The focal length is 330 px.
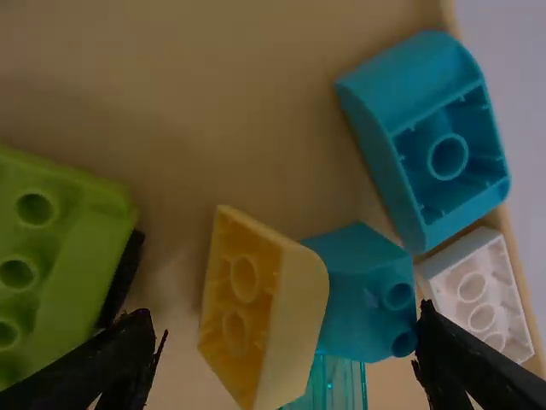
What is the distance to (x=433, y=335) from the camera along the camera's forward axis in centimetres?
8.3

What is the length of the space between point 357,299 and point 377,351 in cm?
1.7

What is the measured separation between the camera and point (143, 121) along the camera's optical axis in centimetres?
9.2

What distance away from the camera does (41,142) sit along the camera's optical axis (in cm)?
8.8

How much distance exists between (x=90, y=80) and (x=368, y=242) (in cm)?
9.0

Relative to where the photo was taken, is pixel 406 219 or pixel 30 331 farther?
pixel 406 219

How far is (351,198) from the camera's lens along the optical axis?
0.114 meters

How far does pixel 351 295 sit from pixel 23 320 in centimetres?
8.1

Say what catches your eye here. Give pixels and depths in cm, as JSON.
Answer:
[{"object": "teal block", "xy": [367, 294], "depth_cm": 8.9}, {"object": "yellow sloped block", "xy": [264, 315], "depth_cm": 8.1}]

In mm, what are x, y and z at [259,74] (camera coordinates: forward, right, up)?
(96, -6, 38)

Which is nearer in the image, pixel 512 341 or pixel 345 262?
pixel 345 262

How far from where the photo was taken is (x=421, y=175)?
0.319 ft

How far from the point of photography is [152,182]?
3.84 inches

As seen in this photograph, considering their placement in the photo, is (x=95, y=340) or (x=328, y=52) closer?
(x=95, y=340)

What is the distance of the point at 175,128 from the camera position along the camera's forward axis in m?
0.095

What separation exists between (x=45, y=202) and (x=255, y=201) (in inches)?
2.18

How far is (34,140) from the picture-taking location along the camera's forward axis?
88 millimetres

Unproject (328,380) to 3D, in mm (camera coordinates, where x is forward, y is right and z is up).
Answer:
(110, 16, -57)
